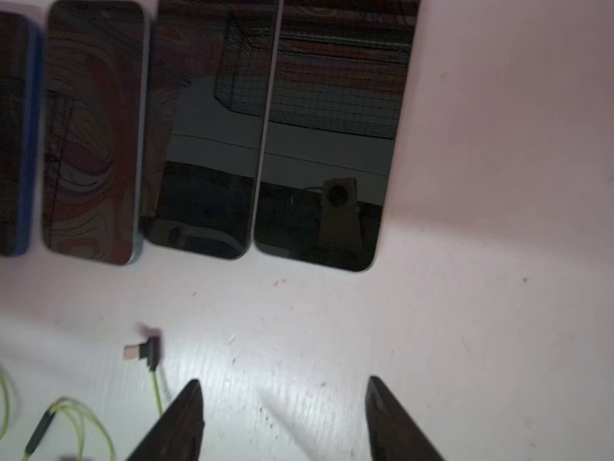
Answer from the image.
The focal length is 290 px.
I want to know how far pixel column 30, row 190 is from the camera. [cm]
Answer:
19 cm
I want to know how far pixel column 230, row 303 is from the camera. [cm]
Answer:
18 cm
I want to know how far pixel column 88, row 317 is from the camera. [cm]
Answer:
19 cm
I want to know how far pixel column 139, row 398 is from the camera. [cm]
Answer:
19 cm
